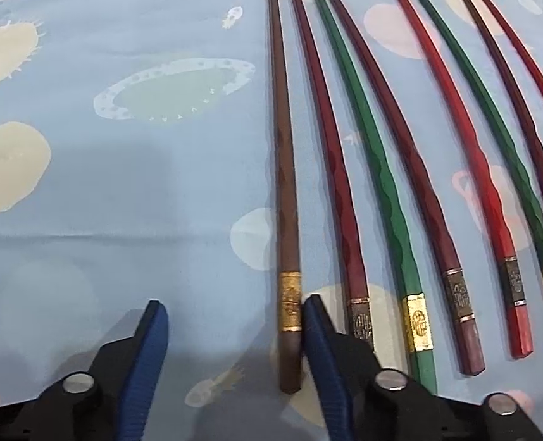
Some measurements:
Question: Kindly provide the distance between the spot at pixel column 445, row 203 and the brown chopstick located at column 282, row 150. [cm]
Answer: Looks like 7cm.

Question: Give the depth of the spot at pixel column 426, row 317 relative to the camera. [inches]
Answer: Roughly 5in.

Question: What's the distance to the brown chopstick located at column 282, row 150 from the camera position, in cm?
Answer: I'd estimate 15cm.

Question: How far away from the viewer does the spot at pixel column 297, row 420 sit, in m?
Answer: That's 0.11m.

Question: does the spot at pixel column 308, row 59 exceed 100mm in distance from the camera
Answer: yes

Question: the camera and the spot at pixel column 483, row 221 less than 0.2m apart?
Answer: yes

